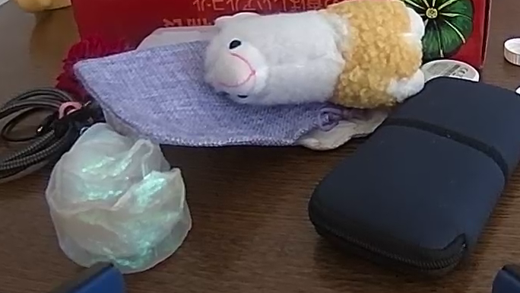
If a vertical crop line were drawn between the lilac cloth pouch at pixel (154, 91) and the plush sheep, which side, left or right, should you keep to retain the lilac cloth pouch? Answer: left
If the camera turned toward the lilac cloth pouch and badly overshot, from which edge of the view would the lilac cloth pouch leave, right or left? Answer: right
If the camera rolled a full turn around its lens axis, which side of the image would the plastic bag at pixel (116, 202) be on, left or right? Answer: left
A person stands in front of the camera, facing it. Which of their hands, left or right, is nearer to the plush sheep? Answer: left
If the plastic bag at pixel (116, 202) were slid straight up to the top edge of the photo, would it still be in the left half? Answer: yes
